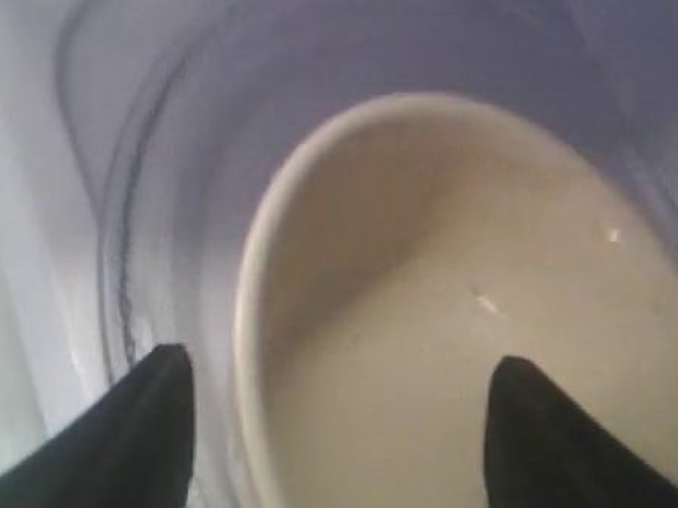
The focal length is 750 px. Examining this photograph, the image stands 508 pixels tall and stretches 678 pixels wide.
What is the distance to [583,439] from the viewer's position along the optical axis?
0.093 metres

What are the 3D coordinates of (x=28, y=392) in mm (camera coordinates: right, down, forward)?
(-84, 37, 210)

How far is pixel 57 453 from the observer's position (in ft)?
0.280

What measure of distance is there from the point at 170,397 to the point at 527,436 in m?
0.047

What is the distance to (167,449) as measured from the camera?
102 mm

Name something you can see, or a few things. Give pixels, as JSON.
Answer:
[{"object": "cream-white bowl", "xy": [502, 335]}, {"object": "glass turntable", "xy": [147, 179]}]

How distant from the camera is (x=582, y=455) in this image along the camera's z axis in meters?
0.090

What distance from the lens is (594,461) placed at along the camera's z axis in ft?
0.289

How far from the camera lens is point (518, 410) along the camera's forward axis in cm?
10.4

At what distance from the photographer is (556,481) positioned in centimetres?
9.1

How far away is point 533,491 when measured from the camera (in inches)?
3.89

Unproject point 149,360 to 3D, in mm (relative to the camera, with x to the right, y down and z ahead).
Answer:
(-27, 15, 111)
